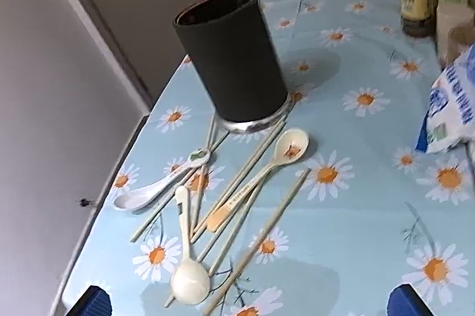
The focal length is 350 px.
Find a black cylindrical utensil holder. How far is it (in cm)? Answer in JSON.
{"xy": [228, 56], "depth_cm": 36.9}
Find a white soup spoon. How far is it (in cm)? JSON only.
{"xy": [153, 190], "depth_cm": 43.7}
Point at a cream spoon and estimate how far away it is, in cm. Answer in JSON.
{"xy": [187, 258], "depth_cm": 35.5}
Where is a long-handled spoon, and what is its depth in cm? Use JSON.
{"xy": [261, 174], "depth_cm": 39.1}
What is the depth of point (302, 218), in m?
0.349
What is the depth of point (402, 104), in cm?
39.7
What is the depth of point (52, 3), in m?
1.354
